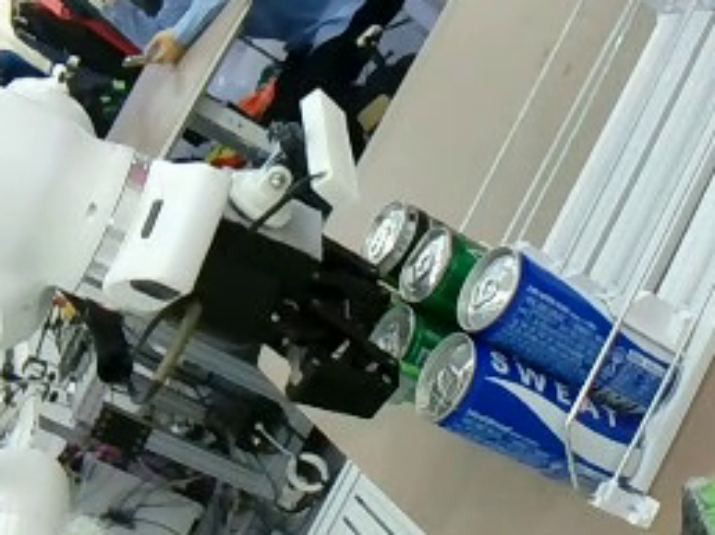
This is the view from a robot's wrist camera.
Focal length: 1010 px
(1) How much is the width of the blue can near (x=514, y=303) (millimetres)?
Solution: 46 millimetres
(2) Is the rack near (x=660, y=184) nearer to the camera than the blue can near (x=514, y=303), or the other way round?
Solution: the blue can
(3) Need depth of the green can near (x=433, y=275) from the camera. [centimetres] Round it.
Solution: 61 centimetres
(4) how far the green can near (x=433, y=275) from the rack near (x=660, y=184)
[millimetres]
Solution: 192 millimetres
